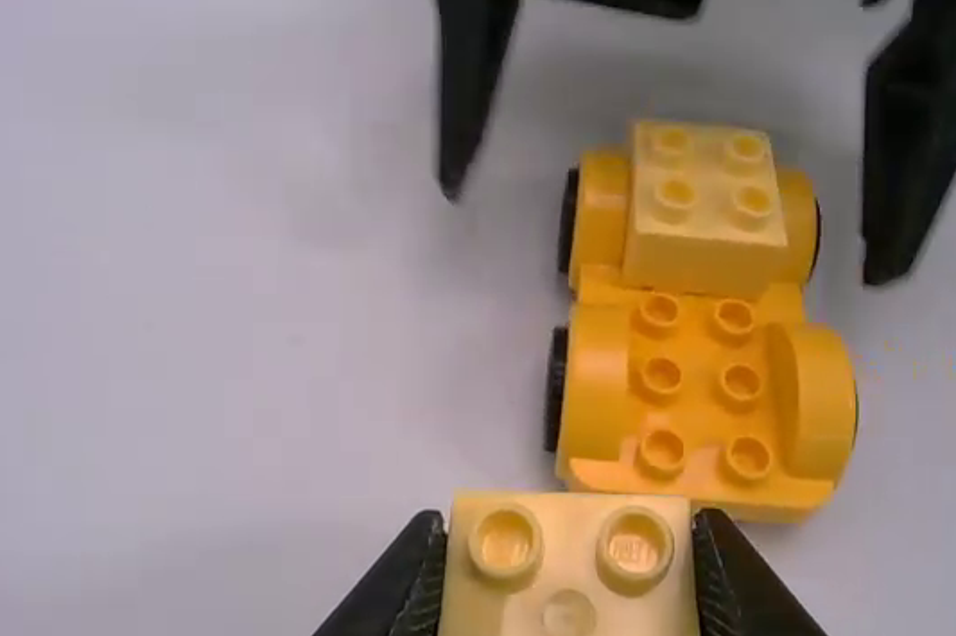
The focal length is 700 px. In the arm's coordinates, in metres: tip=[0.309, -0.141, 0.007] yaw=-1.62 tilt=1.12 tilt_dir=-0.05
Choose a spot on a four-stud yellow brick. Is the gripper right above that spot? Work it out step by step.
Four-stud yellow brick: at (571, 613)
Going straight down, the gripper lands at: (558, 554)
Gap right in the image ≈ 0.001 m
Gap up in the image ≈ -0.009 m
Image right, in the arm's axes = (cos(yaw), sin(yaw)) = (cos(-1.62), sin(-1.62)) = (-0.049, -0.999)
Image up, in the arm's axes = (-sin(yaw), cos(yaw)) = (0.999, -0.049)
Move = gap right * image right + gap up * image up = 0.001 * (-0.049, -0.999) + (-0.009) * (0.999, -0.049) = (-0.009, -0.001) m
Target = tip + move = (0.309, -0.141) + (-0.009, -0.001) = (0.300, -0.142) m
Length of the move = sqrt((-0.009)^2 + (-0.001)^2) = 0.009 m
Lined up (within 0.02 m)? 0.009 < 0.02, so yes
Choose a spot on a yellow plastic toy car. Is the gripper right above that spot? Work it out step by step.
Yellow plastic toy car: at (696, 384)
Going straight down, the gripper lands at: (558, 554)
Gap right in the image ≈ 0.029 m
Gap up in the image ≈ 0.043 m
Image right, in the arm's axes = (cos(yaw), sin(yaw)) = (cos(-1.62), sin(-1.62)) = (-0.049, -0.999)
Image up, in the arm's axes = (-sin(yaw), cos(yaw)) = (0.999, -0.049)
Move = gap right * image right + gap up * image up = 0.029 * (-0.049, -0.999) + 0.043 * (0.999, -0.049) = (0.042, -0.031) m
Target = tip + move = (0.309, -0.141) + (0.042, -0.031) = (0.351, -0.172) m
Length of the move = sqrt(0.042^2 + (-0.031)^2) = 0.052 m
Lined up (within 0.02 m)? 0.052 >= 0.02, so no
